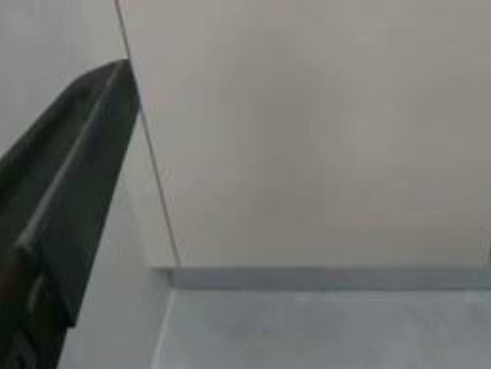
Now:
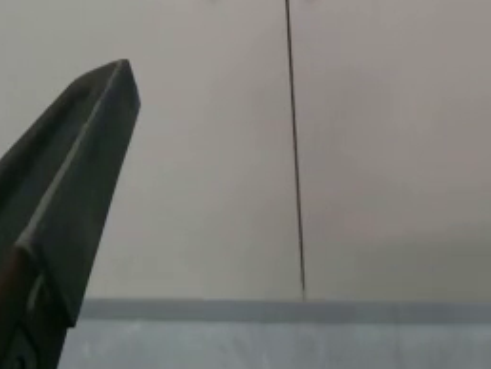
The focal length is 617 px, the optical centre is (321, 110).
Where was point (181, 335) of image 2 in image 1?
[354, 302]
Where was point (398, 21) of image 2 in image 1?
out of view
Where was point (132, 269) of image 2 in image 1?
[327, 235]
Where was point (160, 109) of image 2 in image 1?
[397, 75]
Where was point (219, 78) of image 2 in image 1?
[460, 45]
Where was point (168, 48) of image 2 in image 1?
[419, 15]
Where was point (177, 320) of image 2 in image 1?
[348, 288]
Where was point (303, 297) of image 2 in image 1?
[484, 260]
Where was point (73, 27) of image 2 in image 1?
out of view
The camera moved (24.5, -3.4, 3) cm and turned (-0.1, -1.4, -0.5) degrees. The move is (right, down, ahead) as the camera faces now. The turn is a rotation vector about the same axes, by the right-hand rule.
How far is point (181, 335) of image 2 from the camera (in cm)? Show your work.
In image 1: (354, 302)
Lens distortion: small
With the camera's turn undone = (354, 302) rotated by (0.1, 1.4, 0.5) degrees = (367, 301)
Shift in x = 367 − 181 = 186 px
Pixels from centre = 367 − 321 = 46 px
Depth = (focal length × move right − pixels from centre × move ahead) ÷ shift = (617 × 24.5 − 46 × 3) ÷ 186 = (15116.5 − 138) ÷ 186 = 14978.5 ÷ 186 = 80.5 cm
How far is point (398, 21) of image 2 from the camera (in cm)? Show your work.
In image 1: out of view, so can't triangulate
Depth by eye ≈ 53.4 cm
